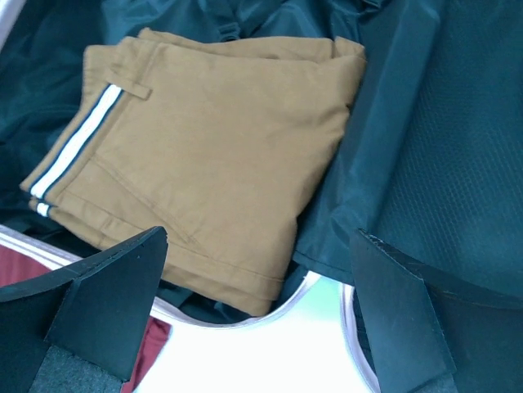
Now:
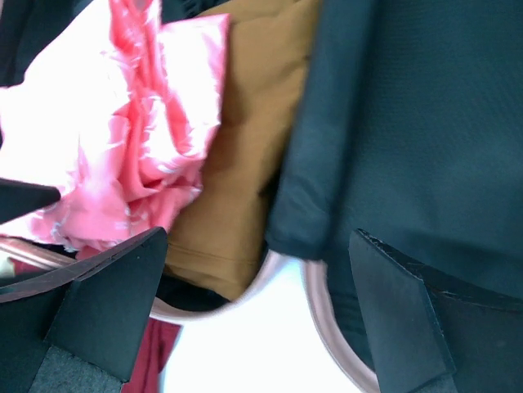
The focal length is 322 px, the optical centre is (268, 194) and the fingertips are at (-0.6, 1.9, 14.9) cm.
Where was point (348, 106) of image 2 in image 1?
[394, 153]
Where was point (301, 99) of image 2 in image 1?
[344, 139]
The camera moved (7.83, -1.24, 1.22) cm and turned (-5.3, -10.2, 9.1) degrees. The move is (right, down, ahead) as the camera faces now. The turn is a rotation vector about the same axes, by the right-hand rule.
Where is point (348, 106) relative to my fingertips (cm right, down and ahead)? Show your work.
In image 1: (394, 153)
Lens distortion: small
Corrected for the turn = (394, 153) rotated by (5.3, 10.2, -9.1) degrees = (457, 90)
Disparity in x = 457 - 348 = 109 px
Pixels from centre = 457 - 268 = 189 px
Depth = (focal length * move right - pixels from centre * move ahead) / disparity = (322 * 7.83 - 189 * 1.22) / 109 = (2521.26 - 230.58) / 109 = 2290.68 / 109 = 21.0 cm
Right of the camera = (x - centre x) * depth / focal length = (348 - 268) * 21.0 / 322 = 5.2 cm
Down from the camera = (y - centre y) * depth / focal length = (106 - 194) * 21.0 / 322 = -5.7 cm
Offset = (right, down, depth) - fingertips = (5.2, -5.7, 21.0) - (-0.6, 1.9, 14.9) = (5.8, -7.6, 6.1) cm
Would closing now pinch that exact spot? no
